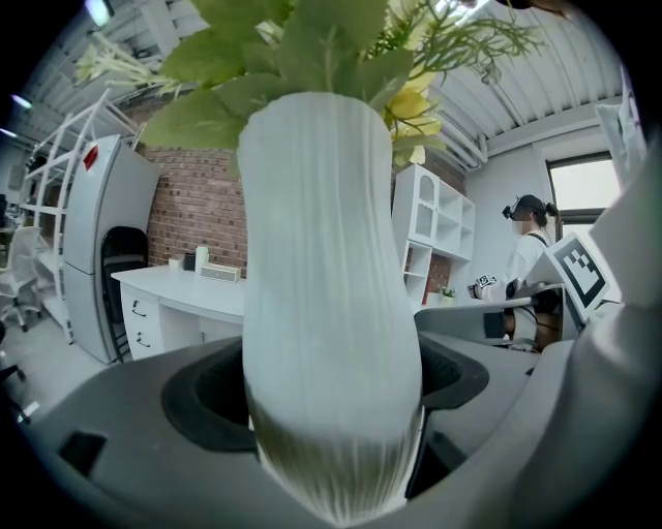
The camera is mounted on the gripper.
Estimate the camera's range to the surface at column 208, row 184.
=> Close to 1014mm.
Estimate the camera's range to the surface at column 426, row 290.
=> Close to 1294mm.
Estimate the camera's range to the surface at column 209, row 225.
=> Close to 1055mm.
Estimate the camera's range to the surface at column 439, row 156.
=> Close to 1610mm.
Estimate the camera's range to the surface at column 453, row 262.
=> Close to 1660mm.
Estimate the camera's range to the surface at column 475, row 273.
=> Close to 1387mm.
